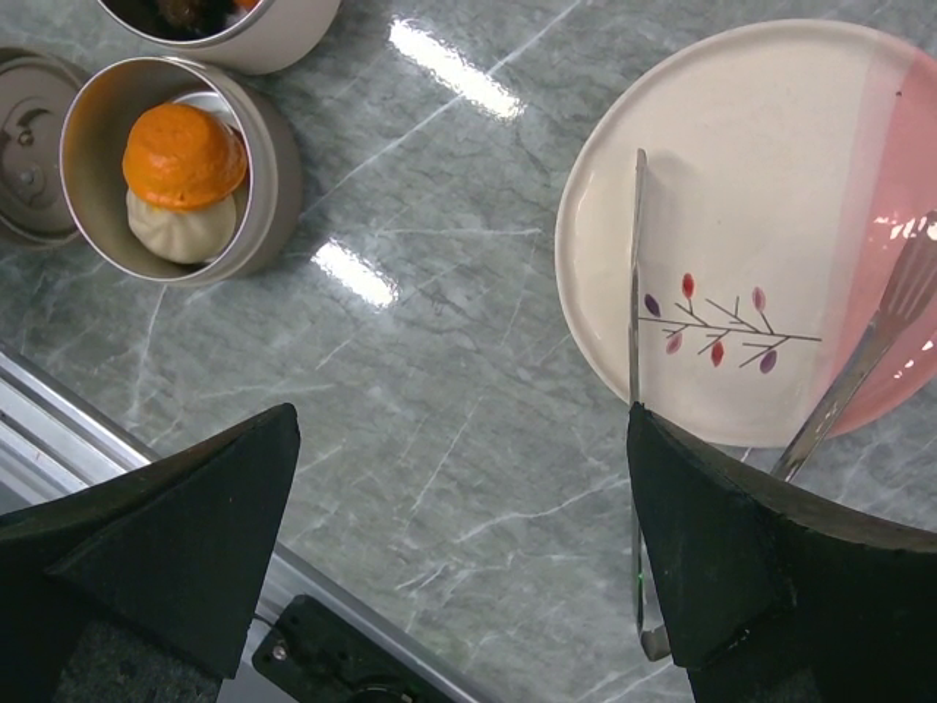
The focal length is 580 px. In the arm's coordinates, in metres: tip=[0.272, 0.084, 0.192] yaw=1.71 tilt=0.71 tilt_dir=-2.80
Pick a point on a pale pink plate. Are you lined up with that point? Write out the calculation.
Pale pink plate: at (785, 132)
Spot straight below the gripper: (529, 321)
Offset right in the image ≈ 0.126 m
Offset up in the image ≈ 0.097 m
Image right, in the arm's axes = (cos(yaw), sin(yaw)) = (cos(1.71), sin(1.71)) = (-0.139, 0.990)
Image up, in the arm's axes = (-sin(yaw), cos(yaw)) = (-0.990, -0.139)
Move = offset right × image right + offset up × image up = 0.126 × (-0.139, 0.990) + 0.097 × (-0.990, -0.139) = (-0.114, 0.111) m
Goal = tip + move = (0.272, 0.084) + (-0.114, 0.111) = (0.158, 0.195) m
Length of the move = √((-0.114)² + 0.111²) = 0.159 m
Lined up (within 0.02 m)? 0.159 ≥ 0.02, so no
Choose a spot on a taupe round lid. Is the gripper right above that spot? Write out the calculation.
Taupe round lid: at (40, 87)
Spot straight below the gripper: (529, 321)
Offset right in the image ≈ -0.296 m
Offset up in the image ≈ 0.138 m
Image right, in the arm's axes = (cos(yaw), sin(yaw)) = (cos(1.71), sin(1.71)) = (-0.139, 0.990)
Image up, in the arm's axes = (-sin(yaw), cos(yaw)) = (-0.990, -0.139)
Move = offset right × image right + offset up × image up = -0.296 × (-0.139, 0.990) + 0.138 × (-0.990, -0.139) = (-0.095, -0.312) m
Goal = tip + move = (0.272, 0.084) + (-0.095, -0.312) = (0.177, -0.228) m
Length of the move = √((-0.095)² + (-0.312)²) = 0.326 m
Lined up (within 0.02 m)? 0.326 ≥ 0.02, so no
